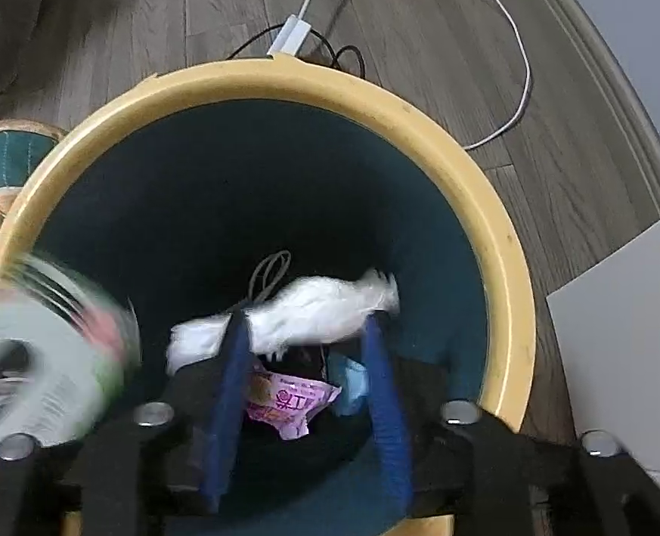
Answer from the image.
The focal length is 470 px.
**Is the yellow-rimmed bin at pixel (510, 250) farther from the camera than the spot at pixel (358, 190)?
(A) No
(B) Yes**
A

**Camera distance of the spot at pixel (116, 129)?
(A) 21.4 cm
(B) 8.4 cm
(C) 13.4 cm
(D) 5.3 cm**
A

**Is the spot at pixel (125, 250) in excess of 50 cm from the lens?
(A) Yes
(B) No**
B

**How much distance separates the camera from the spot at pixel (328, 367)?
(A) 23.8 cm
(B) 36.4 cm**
B

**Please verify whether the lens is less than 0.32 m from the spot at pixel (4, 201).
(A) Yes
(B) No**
A

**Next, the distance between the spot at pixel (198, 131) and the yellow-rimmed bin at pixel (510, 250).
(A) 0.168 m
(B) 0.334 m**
A

